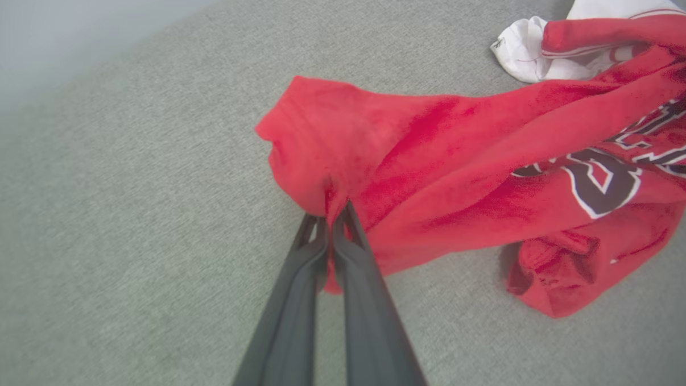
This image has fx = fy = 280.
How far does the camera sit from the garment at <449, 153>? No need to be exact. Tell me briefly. Roughly 164 mm.
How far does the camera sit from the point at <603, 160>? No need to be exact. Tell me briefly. Roughly 163 mm.
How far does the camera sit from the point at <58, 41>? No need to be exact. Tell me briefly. Roughly 314 mm.
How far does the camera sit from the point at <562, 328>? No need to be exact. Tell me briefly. Roughly 171 mm.
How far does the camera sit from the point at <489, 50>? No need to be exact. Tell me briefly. Roughly 225 mm.
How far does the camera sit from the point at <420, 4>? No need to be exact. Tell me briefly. Roughly 242 mm.
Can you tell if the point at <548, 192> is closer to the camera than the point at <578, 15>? yes
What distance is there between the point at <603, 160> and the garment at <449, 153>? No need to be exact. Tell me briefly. Roughly 96 mm.
